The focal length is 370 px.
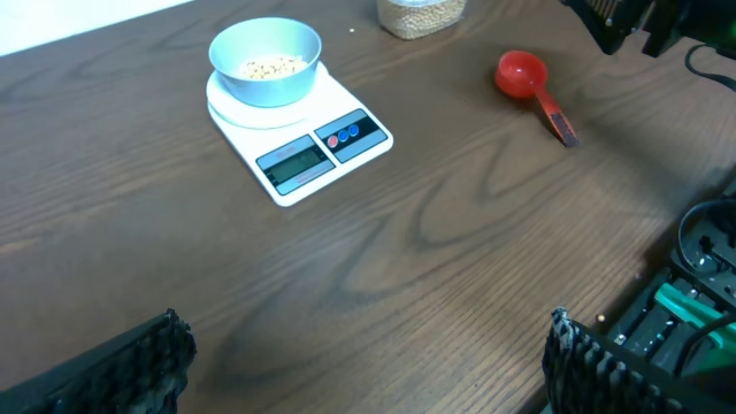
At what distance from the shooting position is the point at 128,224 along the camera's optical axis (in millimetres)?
362

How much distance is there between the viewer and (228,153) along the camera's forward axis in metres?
0.421

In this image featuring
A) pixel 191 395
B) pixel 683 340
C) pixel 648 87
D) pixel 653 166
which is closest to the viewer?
pixel 191 395

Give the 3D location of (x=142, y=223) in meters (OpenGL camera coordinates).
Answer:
(-0.224, -0.016, -0.363)

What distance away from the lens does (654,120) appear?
19.25 inches

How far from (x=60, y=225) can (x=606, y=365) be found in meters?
0.450

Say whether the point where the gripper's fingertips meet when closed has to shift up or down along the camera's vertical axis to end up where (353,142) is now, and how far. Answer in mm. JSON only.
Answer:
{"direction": "up", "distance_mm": 106}

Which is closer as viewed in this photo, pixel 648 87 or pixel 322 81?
pixel 322 81

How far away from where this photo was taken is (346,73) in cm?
51.4

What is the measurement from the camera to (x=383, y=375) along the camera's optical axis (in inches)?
11.59

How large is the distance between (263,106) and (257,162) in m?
0.066

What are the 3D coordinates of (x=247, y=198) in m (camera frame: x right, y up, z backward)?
(-0.127, 0.009, -0.386)

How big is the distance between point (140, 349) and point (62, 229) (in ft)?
1.232

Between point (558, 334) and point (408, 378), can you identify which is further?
point (408, 378)

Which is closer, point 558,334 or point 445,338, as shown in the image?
point 558,334

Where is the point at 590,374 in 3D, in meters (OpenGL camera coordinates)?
(0.046, -0.035, -0.077)

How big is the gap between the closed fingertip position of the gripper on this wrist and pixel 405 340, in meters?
0.231

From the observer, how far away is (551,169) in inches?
16.87

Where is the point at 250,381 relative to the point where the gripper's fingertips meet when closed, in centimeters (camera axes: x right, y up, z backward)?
(-9.3, -10.1, -19.2)

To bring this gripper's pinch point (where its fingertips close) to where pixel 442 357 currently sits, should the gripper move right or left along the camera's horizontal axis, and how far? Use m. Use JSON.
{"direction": "right", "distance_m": 0.059}

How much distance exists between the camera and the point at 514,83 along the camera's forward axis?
1.584 feet

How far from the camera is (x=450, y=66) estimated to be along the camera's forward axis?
0.536 metres

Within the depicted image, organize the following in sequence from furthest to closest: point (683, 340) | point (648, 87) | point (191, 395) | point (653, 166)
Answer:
point (648, 87)
point (653, 166)
point (683, 340)
point (191, 395)

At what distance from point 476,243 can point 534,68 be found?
27.3cm

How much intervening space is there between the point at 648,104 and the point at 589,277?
1.027ft

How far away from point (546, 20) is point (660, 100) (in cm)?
22.7

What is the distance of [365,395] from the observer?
0.937 feet
